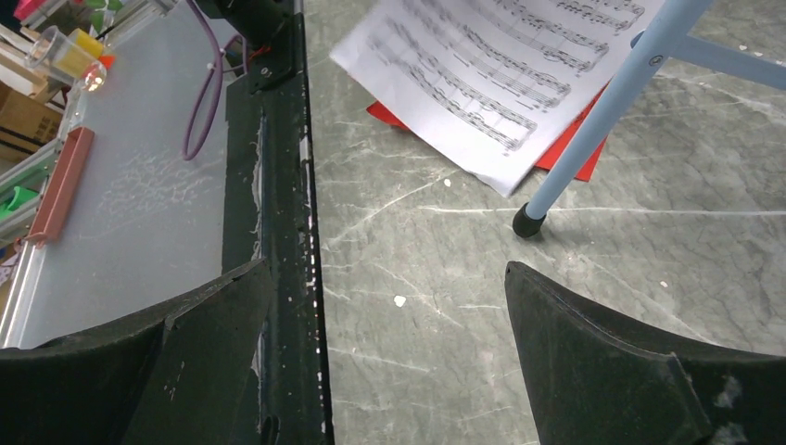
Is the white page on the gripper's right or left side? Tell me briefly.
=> It's right for the white page.
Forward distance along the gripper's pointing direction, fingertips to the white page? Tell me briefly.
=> Roughly 10.1 inches.
